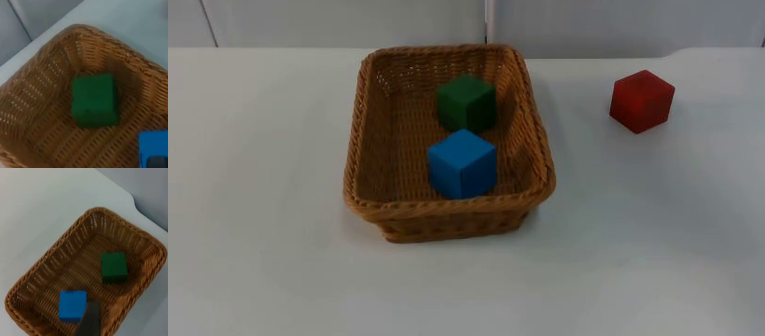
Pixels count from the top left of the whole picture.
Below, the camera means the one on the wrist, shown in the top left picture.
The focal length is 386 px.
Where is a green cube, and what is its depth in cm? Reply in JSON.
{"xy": [93, 100], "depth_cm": 45.0}
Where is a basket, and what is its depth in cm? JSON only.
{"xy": [130, 58], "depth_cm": 47.3}
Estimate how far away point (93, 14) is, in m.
0.600
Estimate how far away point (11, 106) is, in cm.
48.2
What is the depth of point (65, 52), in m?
0.513
